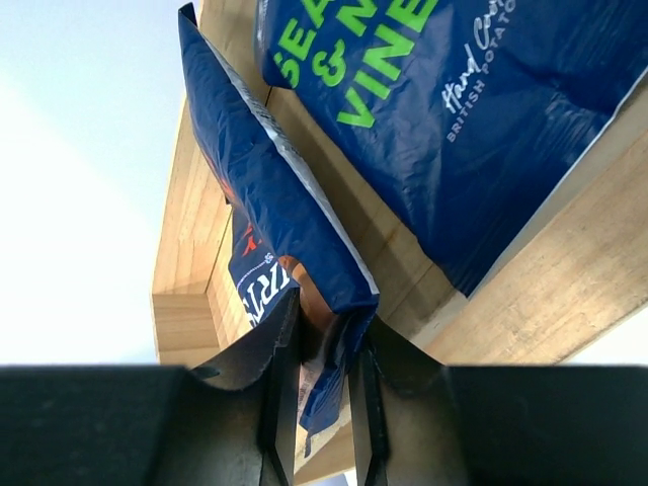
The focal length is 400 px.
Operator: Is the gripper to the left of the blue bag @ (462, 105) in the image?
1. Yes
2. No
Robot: 1. Yes
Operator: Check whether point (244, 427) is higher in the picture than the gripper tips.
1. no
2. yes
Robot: 1. no
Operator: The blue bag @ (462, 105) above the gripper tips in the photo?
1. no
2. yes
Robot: 2. yes
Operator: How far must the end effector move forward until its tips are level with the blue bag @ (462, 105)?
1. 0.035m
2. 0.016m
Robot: 2. 0.016m
